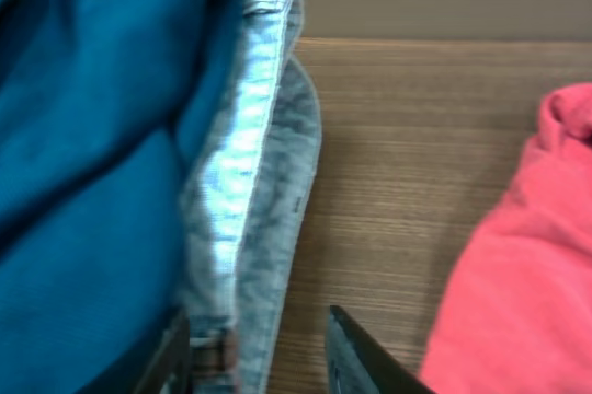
Query: How far are the pincers' tips from the red cloth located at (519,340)?
[1] 66 mm
[2] 131 mm
Result: 2
